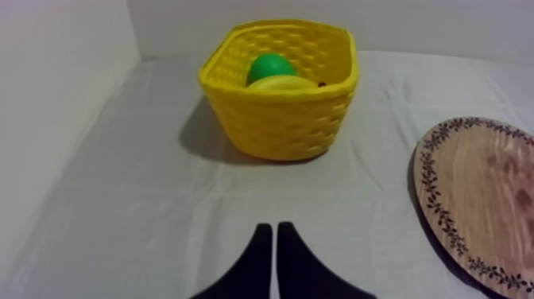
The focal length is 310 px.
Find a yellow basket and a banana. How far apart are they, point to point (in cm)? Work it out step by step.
Yellow basket: at (280, 124), depth ~ 32.6 cm
Banana: at (286, 82), depth ~ 42.3 cm
Difference in the image plane ~ 6.9 cm
Depth difference = 42.3 - 32.6 = 9.7 cm
Distance = sqrt(difference in the image plane**2 + depth difference**2) = sqrt(6.9**2 + 9.7**2) = 11.9 cm
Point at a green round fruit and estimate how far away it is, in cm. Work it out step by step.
Position in the image: (271, 64)
Opposite edges: (249, 70), (289, 62)
Span in pixels = sqrt((289 - 249)**2 + (70 - 62)**2) = 41 px
Real span ~ 6.3 cm
Depth = focal length * real span / span in pixels = 310 * 6.3 / 41 = 47.6 cm
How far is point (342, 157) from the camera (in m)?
0.380
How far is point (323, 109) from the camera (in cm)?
31.5
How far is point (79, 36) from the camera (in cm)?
42.5
